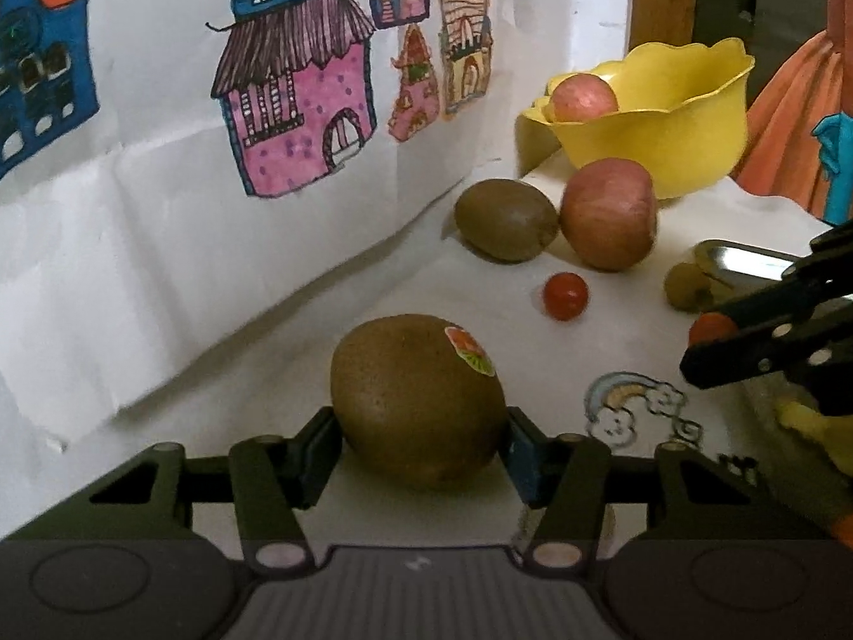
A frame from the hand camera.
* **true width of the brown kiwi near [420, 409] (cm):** 5
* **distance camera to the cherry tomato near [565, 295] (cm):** 23
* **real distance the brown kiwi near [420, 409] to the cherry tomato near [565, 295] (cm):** 13
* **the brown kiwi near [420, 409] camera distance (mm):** 129
